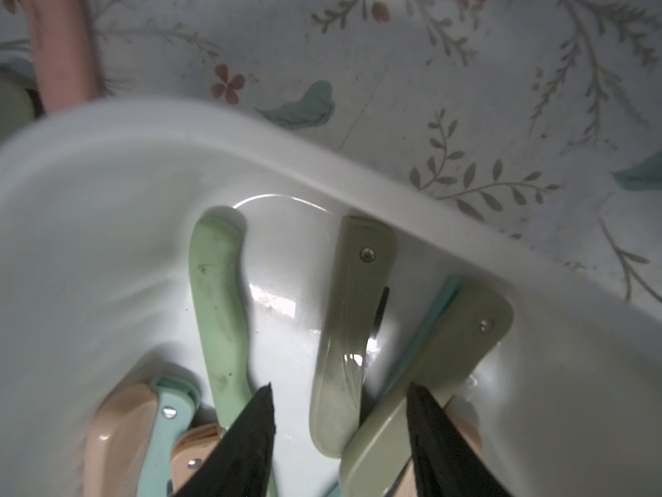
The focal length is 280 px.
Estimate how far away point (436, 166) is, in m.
0.102
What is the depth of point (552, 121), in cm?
9.6
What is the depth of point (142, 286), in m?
0.099
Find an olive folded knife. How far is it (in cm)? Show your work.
Location: (347, 327)
Edge pixels: (324, 454), (372, 219)
Apparent size = sqrt((372 - 324)^2 + (454 - 219)^2) = 240 px
True size: about 8.6 cm
Distance from the camera = focal length * true size / apparent size = 280 * 8.6 / 240 = 10.0 cm
